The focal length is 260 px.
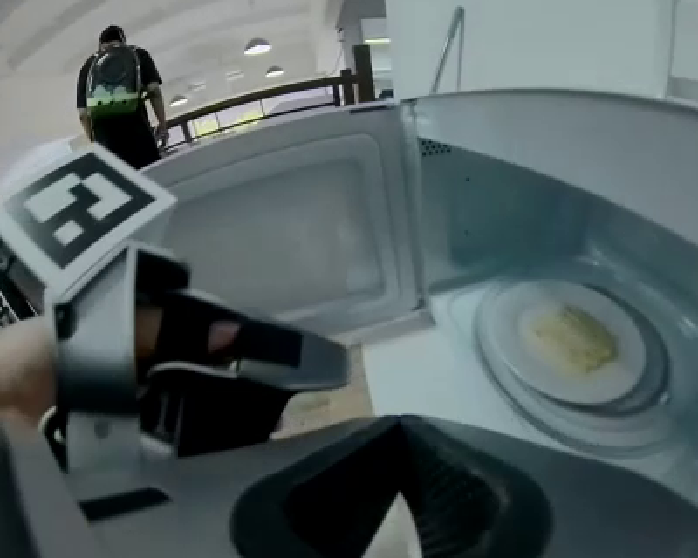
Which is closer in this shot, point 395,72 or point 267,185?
point 267,185

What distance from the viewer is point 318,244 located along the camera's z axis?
272 millimetres

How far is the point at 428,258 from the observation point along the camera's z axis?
0.959 ft

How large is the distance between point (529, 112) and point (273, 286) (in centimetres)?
27.5

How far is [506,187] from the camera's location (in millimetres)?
257

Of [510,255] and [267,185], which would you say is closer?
[267,185]

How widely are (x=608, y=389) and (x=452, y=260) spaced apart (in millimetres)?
214

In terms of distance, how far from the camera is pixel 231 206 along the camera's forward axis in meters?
0.24

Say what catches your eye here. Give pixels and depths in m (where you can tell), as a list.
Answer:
- round glass turntable (639, 421)
- plate (569, 344): 0.196 m

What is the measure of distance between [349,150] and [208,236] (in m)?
0.16

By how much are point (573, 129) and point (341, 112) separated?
0.599 feet

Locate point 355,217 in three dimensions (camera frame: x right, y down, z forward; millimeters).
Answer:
(5, -61, 256)

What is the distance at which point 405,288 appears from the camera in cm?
30.9

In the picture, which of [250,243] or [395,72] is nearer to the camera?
[250,243]

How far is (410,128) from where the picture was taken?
0.677ft

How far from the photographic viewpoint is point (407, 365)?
0.922ft

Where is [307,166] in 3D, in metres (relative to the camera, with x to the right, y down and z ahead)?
(-0.038, -0.099, 0.226)

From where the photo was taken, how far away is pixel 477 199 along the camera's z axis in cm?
26.2
